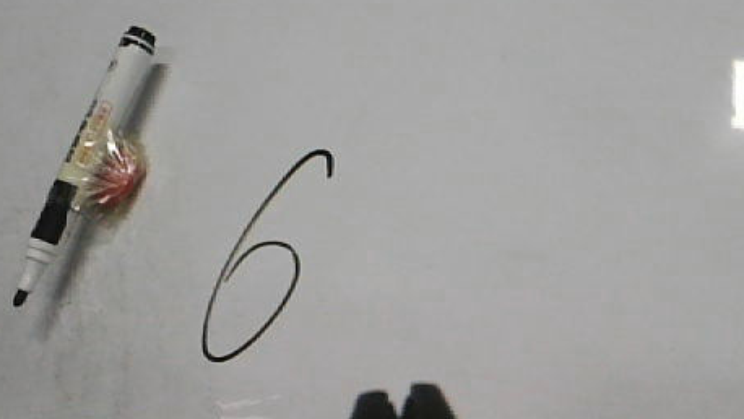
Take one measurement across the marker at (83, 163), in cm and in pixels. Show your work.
Actual size ≈ 14.0 cm
Edge pixels: (16, 306), (146, 32)
Apparent size = √((146 - 16)² + (306 - 32)²) = 303 px
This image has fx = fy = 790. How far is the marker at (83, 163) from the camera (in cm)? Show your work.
Distance = focal length × actual size / apparent size = 790 × 14.0 / 303 = 36.5 cm
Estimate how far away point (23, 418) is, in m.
0.363
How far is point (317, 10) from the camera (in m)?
0.361
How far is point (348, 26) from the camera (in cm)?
34.7
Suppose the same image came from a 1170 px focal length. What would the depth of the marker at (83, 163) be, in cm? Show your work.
Distance = focal length × actual size / apparent size = 1170 × 14.0 / 303 = 54.1 cm
